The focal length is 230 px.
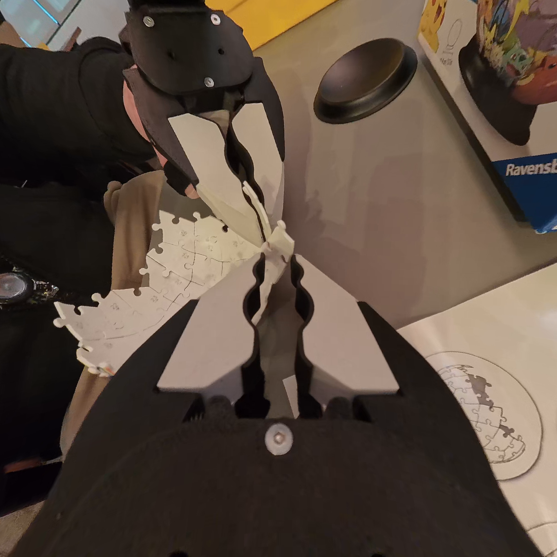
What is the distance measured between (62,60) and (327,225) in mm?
297

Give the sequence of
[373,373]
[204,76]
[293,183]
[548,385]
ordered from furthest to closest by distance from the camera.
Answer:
[293,183] → [204,76] → [548,385] → [373,373]

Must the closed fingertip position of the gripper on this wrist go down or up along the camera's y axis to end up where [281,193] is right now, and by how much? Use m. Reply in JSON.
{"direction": "up", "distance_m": 0.045}

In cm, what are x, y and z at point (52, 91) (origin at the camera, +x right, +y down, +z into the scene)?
(-21.8, -18.1, 22.5)

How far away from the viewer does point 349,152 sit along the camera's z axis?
0.652ft

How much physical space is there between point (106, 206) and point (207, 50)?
1.065ft

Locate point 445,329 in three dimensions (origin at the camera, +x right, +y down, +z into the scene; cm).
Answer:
(8.9, 2.7, 12.4)

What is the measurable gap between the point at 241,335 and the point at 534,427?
129 mm

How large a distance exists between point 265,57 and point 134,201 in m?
0.28

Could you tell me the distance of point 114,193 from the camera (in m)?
0.39

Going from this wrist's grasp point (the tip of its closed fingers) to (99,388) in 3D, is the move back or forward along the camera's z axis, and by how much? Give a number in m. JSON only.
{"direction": "forward", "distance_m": 0.116}

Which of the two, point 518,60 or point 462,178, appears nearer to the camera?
point 518,60

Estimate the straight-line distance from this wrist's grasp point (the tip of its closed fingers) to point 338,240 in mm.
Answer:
51

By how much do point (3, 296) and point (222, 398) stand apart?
0.969ft

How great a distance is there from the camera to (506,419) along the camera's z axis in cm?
10.3

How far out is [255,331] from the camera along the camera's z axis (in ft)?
0.26

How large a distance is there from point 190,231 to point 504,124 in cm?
20.1

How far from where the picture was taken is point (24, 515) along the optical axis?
3.876 ft

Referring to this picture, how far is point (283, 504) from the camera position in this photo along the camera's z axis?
41 mm

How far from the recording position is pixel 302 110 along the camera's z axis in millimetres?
248

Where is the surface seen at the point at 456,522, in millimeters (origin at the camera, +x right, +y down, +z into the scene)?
(30, 41, 39)

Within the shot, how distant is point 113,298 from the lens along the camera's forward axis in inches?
6.45

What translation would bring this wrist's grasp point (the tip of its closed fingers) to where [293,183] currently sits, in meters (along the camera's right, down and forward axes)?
(0.013, -0.074, 0.064)

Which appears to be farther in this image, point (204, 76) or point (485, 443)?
point (204, 76)

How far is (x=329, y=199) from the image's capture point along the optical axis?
19.1 cm

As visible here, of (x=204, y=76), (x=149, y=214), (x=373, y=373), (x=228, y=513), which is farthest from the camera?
(x=149, y=214)
